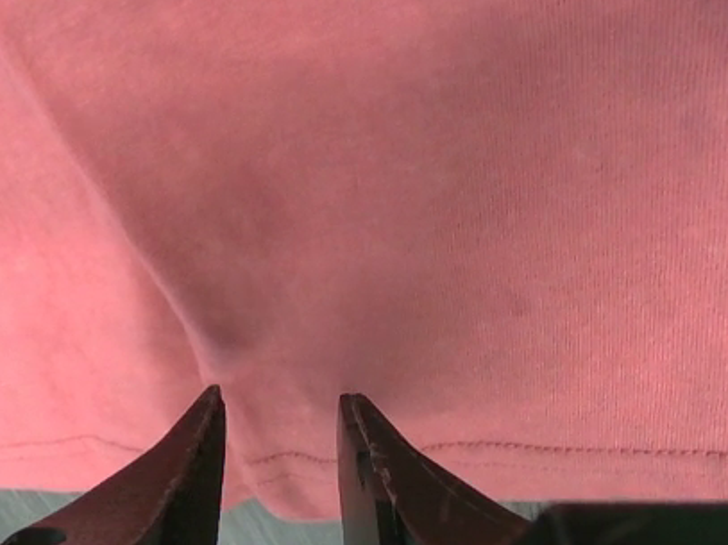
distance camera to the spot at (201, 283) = 0.15 m
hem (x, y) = (274, 483)
